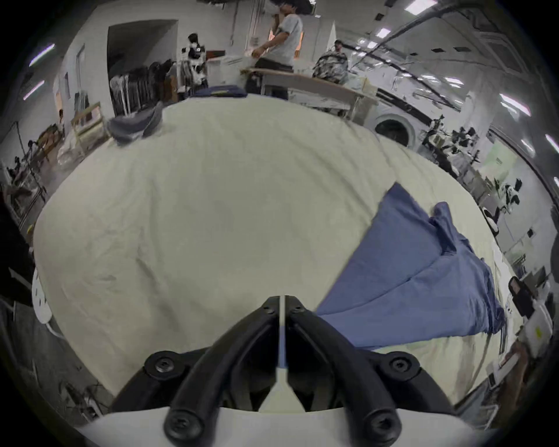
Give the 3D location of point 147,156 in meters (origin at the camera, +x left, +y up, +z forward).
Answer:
(0.292, 0.151, 0.272)

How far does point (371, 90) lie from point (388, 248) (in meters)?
1.363

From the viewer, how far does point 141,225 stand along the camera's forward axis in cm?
18.6

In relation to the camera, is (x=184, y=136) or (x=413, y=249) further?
(x=184, y=136)

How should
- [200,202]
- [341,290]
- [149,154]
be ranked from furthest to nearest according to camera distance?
[149,154]
[200,202]
[341,290]

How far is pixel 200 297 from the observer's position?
158 millimetres

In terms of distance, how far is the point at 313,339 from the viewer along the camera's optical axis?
0.215 feet

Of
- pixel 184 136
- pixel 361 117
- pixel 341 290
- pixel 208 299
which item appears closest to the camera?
pixel 208 299

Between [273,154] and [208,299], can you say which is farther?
[273,154]

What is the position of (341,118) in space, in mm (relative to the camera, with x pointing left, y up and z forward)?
(-319, 543, 705)

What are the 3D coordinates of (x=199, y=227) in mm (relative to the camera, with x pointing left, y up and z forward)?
(107, -5, 205)

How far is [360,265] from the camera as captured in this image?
21.3 cm

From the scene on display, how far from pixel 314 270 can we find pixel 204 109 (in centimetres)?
62.9

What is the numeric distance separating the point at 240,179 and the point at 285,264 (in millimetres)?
159

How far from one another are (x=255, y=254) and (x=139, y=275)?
0.501 feet

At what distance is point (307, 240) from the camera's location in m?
0.223

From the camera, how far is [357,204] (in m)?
0.285

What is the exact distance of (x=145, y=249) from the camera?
170 mm

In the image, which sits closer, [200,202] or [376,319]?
[376,319]

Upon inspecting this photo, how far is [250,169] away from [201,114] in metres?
0.369

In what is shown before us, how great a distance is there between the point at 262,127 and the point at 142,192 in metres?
0.348

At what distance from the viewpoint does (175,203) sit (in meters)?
0.218

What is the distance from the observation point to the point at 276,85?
41.34 inches
